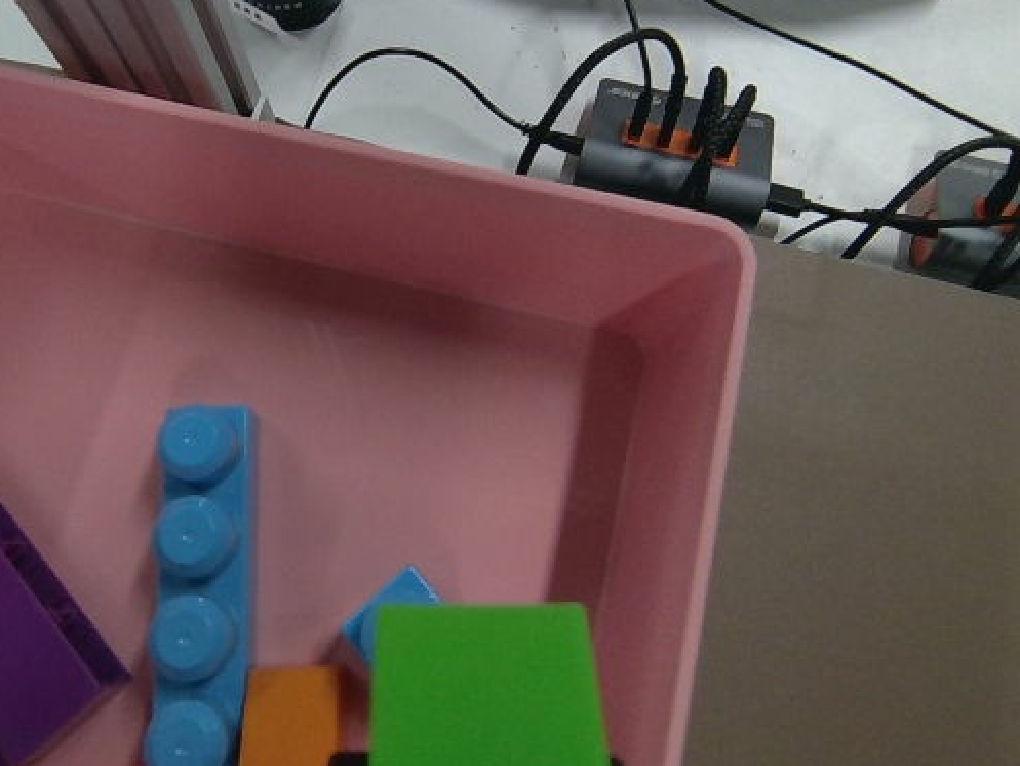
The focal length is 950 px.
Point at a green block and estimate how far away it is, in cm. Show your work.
Position in the image: (485, 688)
Edge pixels: (372, 697), (600, 697)
Apparent span = 600 - 372 = 228 px
Physical span ≈ 3.3 cm
Depth = focal length · physical span / apparent span = 950 · 3.3 / 228 = 13.8 cm
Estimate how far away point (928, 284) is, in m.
0.38
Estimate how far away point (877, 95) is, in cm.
51.9
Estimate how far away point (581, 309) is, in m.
0.36
